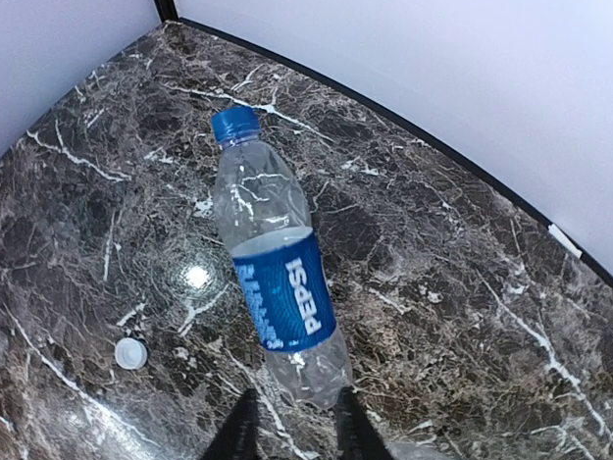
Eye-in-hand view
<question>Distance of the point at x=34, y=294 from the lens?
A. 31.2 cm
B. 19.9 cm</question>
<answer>A. 31.2 cm</answer>
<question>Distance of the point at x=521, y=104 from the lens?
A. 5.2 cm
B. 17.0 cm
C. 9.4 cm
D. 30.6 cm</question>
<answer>D. 30.6 cm</answer>
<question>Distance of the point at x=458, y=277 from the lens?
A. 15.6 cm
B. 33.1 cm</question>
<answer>B. 33.1 cm</answer>
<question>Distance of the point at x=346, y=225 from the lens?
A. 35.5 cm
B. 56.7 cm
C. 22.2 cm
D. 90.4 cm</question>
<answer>A. 35.5 cm</answer>
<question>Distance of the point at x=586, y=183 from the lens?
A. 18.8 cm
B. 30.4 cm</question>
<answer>B. 30.4 cm</answer>
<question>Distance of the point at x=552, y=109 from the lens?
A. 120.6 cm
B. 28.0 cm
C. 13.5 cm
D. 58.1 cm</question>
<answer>B. 28.0 cm</answer>
